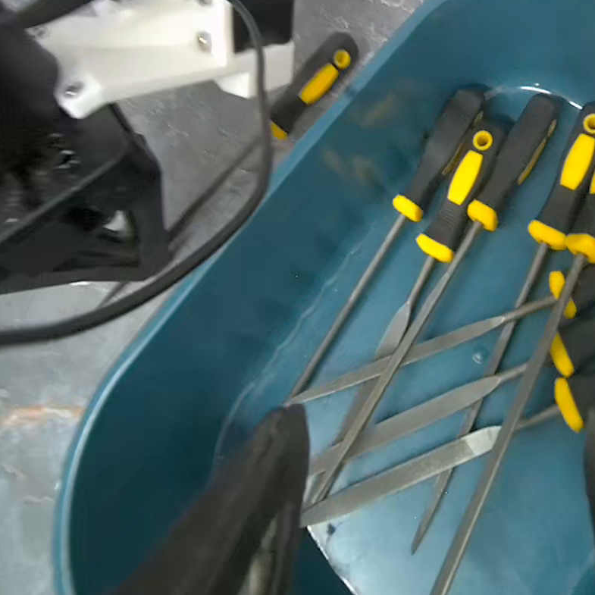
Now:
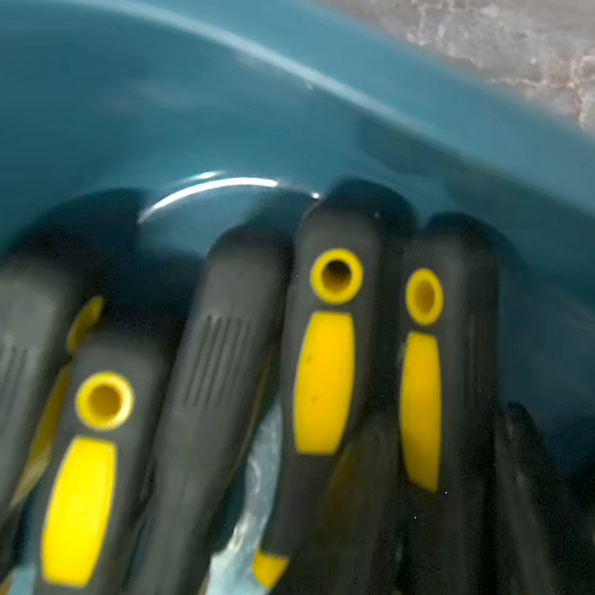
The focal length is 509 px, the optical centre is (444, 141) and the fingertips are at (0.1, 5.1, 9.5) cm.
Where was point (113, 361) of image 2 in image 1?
[487, 128]
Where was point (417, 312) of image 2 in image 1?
out of view
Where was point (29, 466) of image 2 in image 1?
[450, 162]
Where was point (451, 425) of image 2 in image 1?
out of view
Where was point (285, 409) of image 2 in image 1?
[558, 167]
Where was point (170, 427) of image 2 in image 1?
[502, 155]
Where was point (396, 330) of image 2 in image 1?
out of view
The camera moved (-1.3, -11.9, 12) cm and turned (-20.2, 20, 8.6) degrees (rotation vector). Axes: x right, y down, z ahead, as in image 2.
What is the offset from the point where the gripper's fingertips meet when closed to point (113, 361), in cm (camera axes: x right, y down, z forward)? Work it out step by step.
Match in image 1: (487, 128)
Lens distortion: small
Without the rotation = (487, 128) rotated by (20.2, -20, -8.6) degrees = (283, -59)
Disparity in y = -59 - 361 = -420 px
Pixels from centre = -59 - 141 = -200 px
Depth = (focal length * move down - pixels from centre * move ahead) / disparity = (509 * (-11.9) - (-200) * 12) / (-420) = (-6057.1 - (-2400)) / (-420) = -3657.1 / (-420) = 8.7 cm
Right of the camera: about -5.7 cm
Down from the camera: about 3.5 cm
From the fingertips = (right, down, depth) - fingertips = (-5.7, 3.5, 8.7) - (0.1, 5.1, 9.5) = (-5.8, -1.6, -0.8) cm
Between the fingers? no
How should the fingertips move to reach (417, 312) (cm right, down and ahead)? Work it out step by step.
Match in image 1: out of view, so can't triangulate
Depth by eye: about 8.7 cm
Right of the camera: about -0.5 cm
Down from the camera: about 2.7 cm
From the fingertips = (right, down, depth) - fingertips = (-0.5, 2.7, 8.7) - (0.1, 5.1, 9.5) = (-0.6, -2.4, -0.8) cm
Between the fingers? no
